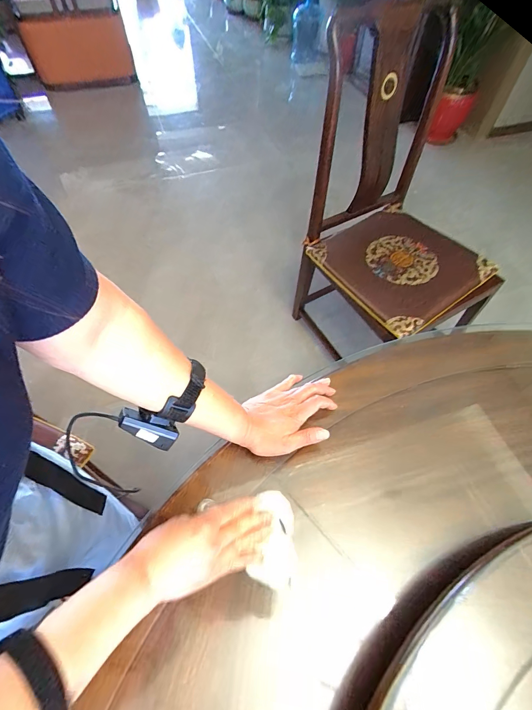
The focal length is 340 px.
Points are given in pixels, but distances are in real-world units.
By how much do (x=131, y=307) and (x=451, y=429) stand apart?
0.46 m

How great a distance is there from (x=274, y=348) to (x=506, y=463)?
3.593ft

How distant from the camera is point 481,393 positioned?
20.76 inches

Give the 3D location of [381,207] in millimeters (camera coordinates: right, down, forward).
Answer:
(404, -516, 1180)

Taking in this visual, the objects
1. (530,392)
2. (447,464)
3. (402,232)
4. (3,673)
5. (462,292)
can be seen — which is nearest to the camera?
(3,673)

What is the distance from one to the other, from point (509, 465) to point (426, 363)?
176mm

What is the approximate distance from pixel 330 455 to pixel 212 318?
126.4cm

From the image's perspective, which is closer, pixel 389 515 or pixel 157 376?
pixel 157 376

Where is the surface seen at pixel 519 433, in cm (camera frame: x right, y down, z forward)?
(36.8, 11.3, 49.6)

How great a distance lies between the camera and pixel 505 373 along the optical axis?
0.55m

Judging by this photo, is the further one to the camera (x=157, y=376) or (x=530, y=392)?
(x=530, y=392)

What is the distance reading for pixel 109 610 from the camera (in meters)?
0.30

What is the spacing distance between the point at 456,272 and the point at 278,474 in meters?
0.90

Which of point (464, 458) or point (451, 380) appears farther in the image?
point (451, 380)

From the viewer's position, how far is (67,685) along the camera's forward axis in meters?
0.26

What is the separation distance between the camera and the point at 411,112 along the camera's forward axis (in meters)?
2.00

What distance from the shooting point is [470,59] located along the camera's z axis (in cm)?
188.7

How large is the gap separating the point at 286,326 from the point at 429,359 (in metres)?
1.00

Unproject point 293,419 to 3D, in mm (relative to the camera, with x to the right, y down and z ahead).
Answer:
(37, 87, 459)

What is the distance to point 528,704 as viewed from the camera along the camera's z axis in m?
0.59

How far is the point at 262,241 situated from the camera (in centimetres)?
159.2

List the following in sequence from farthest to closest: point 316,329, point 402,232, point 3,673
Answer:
point 316,329, point 402,232, point 3,673

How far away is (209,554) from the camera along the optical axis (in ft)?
1.19
